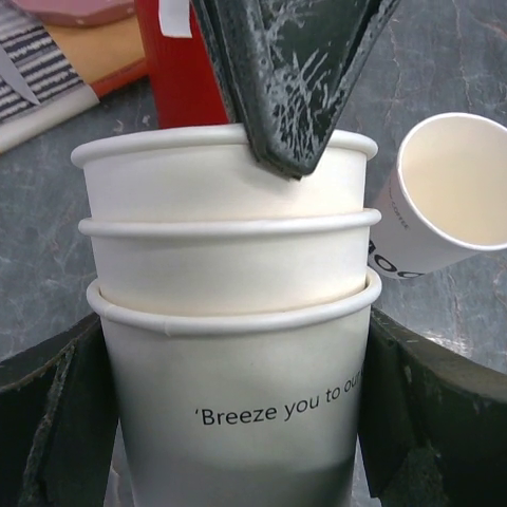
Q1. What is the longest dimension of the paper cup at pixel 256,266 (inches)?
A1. 2.4

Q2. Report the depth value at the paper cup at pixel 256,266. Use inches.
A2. 3.1

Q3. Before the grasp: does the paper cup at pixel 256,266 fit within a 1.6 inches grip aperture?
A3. yes

